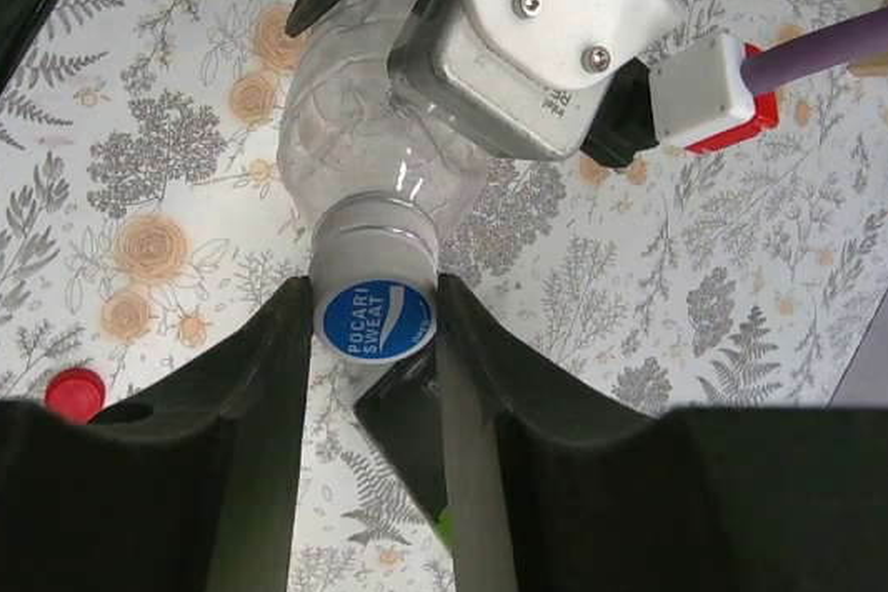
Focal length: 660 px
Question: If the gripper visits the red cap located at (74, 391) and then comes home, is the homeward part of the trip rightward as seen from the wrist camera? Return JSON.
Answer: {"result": "yes"}

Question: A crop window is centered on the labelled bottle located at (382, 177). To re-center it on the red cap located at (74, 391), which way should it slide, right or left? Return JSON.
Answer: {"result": "left"}

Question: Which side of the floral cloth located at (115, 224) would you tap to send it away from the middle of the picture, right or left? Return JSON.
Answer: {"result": "right"}

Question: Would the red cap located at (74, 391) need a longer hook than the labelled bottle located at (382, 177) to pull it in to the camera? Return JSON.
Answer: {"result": "yes"}

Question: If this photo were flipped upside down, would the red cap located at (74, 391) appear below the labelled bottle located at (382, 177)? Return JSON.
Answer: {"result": "no"}

